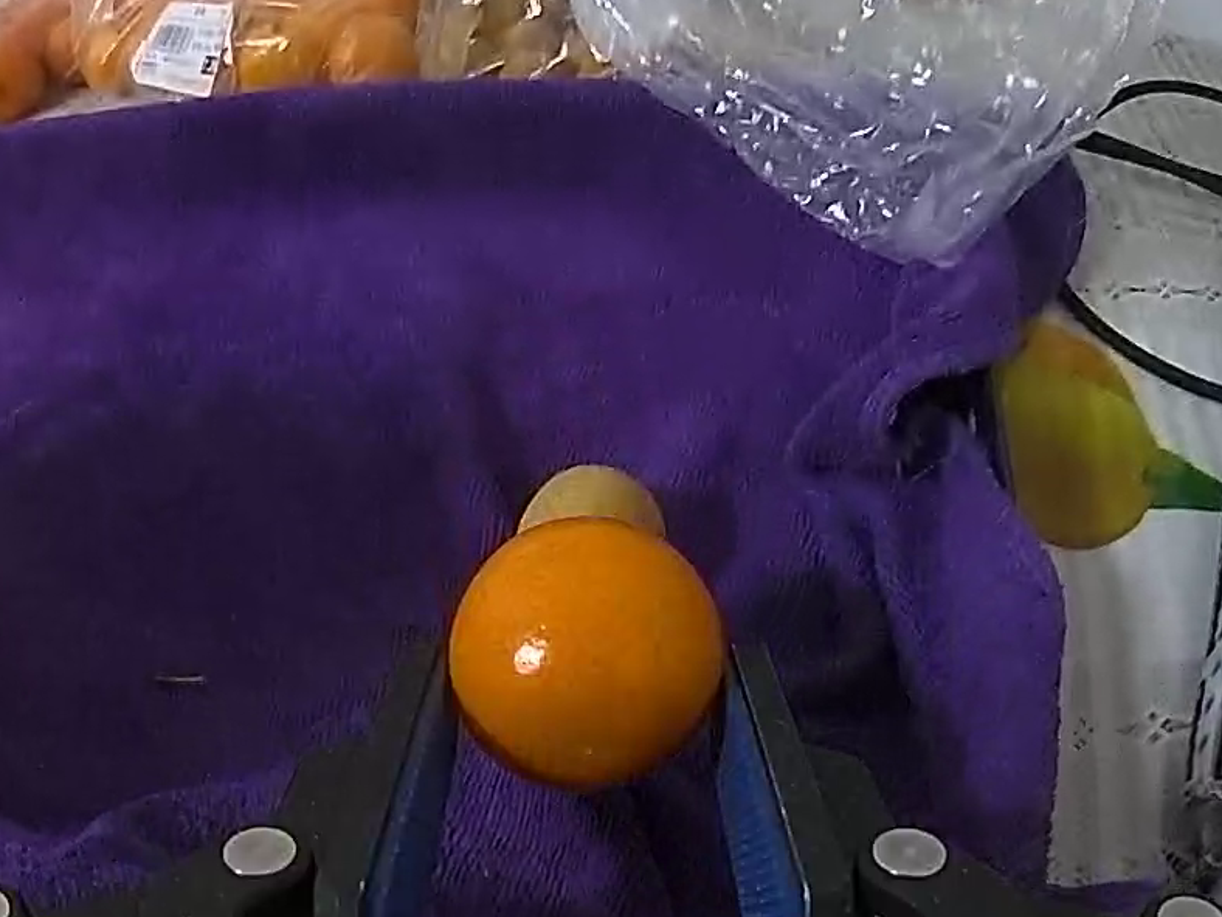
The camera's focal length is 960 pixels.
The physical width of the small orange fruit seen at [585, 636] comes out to 3.1 centimeters.
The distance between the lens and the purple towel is 21.3 centimeters.
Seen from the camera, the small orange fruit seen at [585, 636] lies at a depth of 10.5 centimeters.
